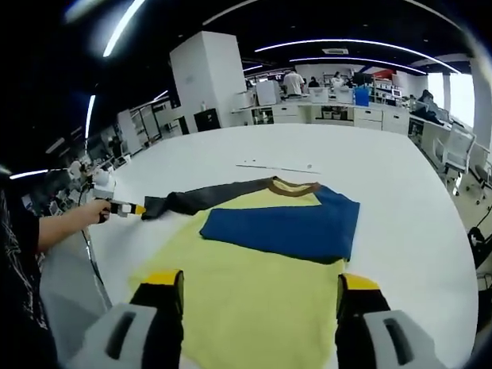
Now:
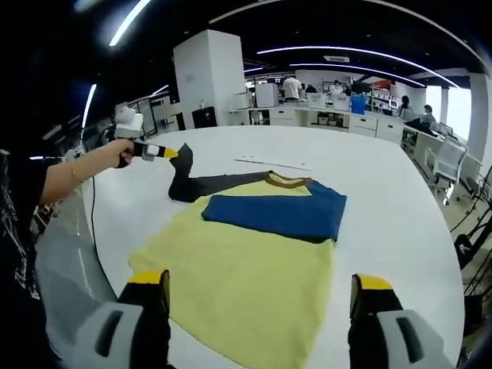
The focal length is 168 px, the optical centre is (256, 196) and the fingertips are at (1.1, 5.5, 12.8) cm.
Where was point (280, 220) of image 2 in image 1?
[286, 237]
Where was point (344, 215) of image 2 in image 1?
[357, 227]
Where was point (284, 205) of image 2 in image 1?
[290, 219]
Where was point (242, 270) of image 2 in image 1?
[244, 297]
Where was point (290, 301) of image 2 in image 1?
[296, 331]
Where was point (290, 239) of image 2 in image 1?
[296, 260]
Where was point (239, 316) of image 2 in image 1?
[240, 346]
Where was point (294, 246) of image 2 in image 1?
[301, 268]
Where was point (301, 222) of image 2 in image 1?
[310, 239]
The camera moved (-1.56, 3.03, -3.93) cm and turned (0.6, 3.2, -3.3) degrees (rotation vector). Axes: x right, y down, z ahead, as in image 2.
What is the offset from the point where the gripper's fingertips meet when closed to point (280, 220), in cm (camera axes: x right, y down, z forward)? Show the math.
In image 1: (286, 237)
Lens distortion: too large to triangulate
Depth: about 32.8 cm
Right of the camera = (x - centre x) * depth / focal length = (280 - 256) * 32.8 / 168 = 4.7 cm
Down from the camera = (y - centre y) * depth / focal length = (220 - 196) * 32.8 / 168 = 4.7 cm
Offset = (right, down, depth) - fingertips = (4.7, 4.7, 32.8) - (1.1, 5.5, 12.8) = (3.6, -0.8, 20.0) cm
Would closing now pinch that exact spot? no
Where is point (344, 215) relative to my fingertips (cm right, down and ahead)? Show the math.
In image 1: (357, 227)
Lens distortion: too large to triangulate
Depth: about 32.2 cm
Right of the camera: about 18.6 cm
Down from the camera: about 3.9 cm
Offset = (right, down, depth) - fingertips = (18.6, 3.9, 32.2) - (1.1, 5.5, 12.8) = (17.5, -1.6, 19.4) cm
Would closing now pinch that exact spot? no
